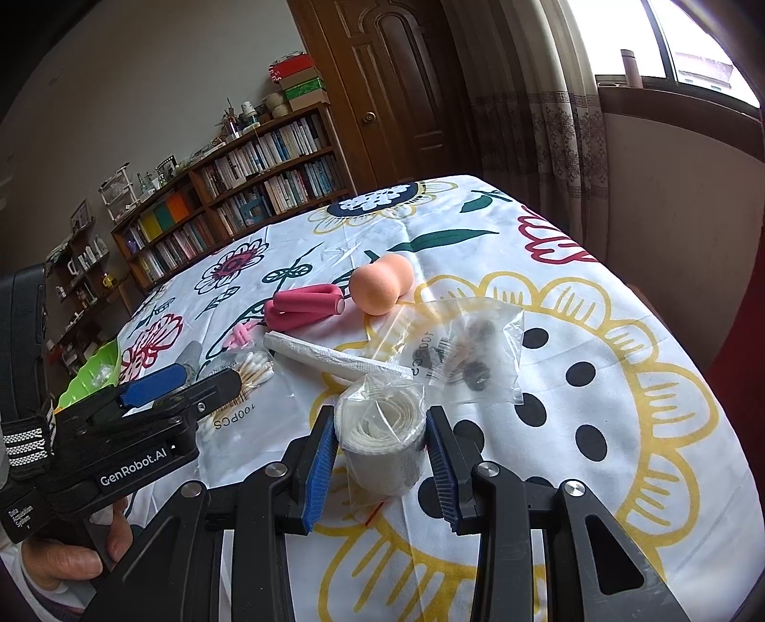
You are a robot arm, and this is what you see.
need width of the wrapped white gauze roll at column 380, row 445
About 1.2 inches.
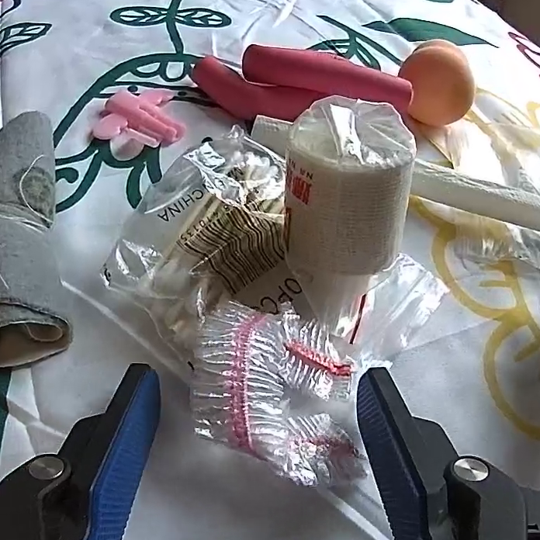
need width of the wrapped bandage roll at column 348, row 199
About 1.3 inches.
